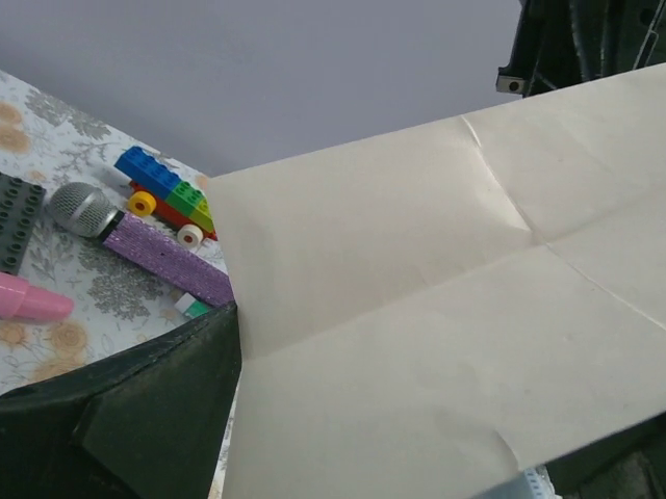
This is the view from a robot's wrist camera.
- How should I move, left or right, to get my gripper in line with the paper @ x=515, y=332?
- right
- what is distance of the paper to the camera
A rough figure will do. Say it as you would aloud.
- eleven centimetres
